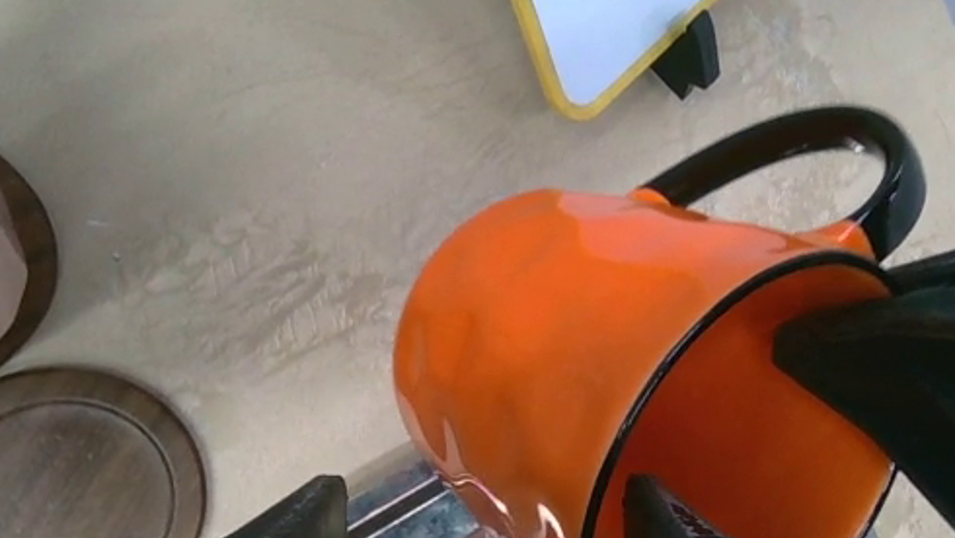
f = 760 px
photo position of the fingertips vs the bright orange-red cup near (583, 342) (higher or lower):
lower
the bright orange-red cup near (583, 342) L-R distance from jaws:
right by 1.8 cm
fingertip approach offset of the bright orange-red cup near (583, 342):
0.7 cm
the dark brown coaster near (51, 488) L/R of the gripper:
left
